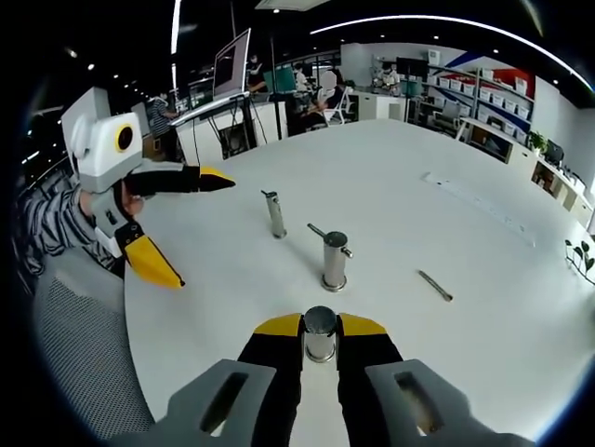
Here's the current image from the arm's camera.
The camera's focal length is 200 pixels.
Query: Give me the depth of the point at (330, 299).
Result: 19 cm.
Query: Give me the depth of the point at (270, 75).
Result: 138 cm.
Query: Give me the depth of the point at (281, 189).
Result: 35 cm.
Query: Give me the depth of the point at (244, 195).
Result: 35 cm.
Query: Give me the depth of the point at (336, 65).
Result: 402 cm.
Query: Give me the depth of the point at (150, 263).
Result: 9 cm.
